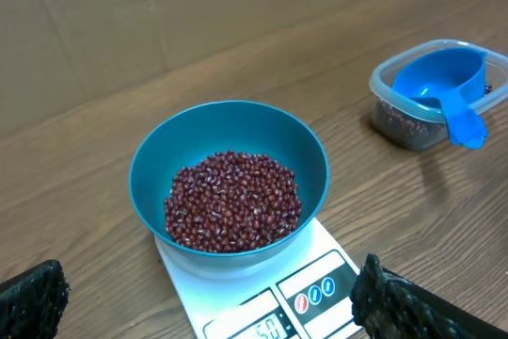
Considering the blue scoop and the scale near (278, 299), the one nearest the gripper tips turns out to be the scale.
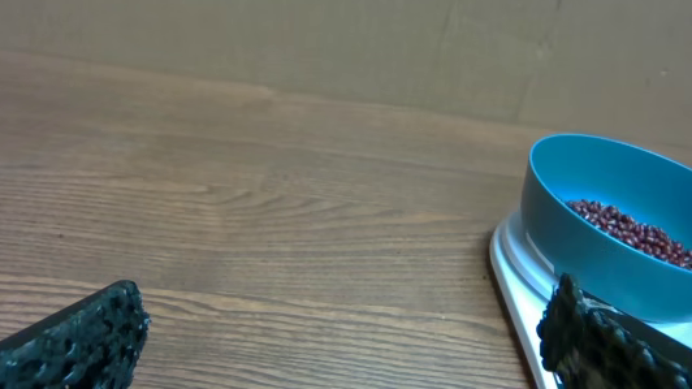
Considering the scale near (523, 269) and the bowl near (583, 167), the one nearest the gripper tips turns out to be the scale.
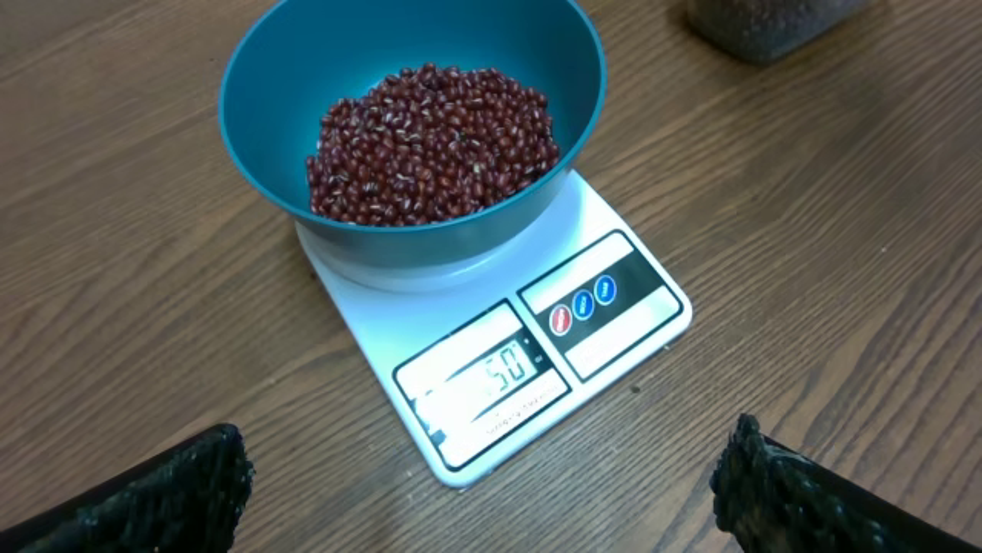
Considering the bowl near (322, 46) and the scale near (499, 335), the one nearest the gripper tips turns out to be the scale.
